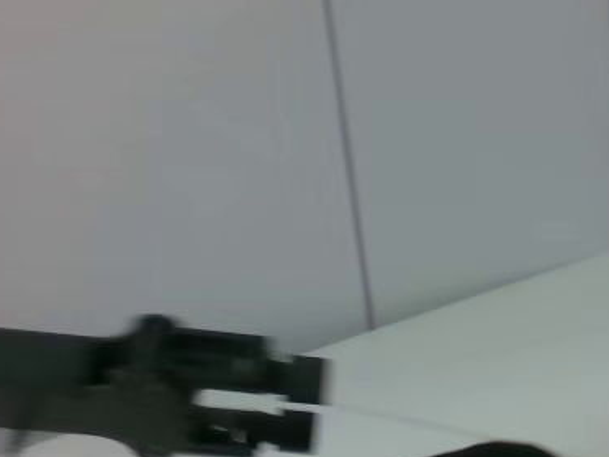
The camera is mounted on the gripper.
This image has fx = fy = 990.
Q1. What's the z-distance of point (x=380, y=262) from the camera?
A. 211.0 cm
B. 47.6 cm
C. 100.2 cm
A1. C. 100.2 cm

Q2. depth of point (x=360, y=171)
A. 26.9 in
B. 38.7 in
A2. B. 38.7 in

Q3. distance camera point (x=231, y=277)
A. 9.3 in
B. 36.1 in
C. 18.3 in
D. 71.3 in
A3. B. 36.1 in

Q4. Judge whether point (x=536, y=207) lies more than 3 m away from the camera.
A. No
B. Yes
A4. A. No

